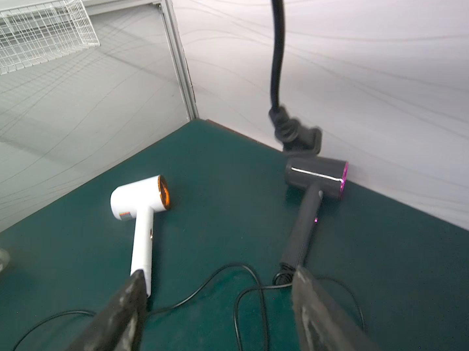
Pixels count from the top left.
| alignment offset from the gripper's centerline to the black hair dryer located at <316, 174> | 7.9 in to the right and 5.6 in down |
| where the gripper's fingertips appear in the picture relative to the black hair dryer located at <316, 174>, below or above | Below |
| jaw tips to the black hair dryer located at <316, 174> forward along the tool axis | 12.7 in |
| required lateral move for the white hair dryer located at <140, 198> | Left |
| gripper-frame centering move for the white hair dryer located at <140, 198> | 6.6 in to the left and 8.0 in down |
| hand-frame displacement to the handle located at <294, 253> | 5.0 in to the right, 8.1 in down and 7.7 in forward |
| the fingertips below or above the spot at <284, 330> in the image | Above |
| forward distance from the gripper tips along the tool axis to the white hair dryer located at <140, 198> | 12.8 in |
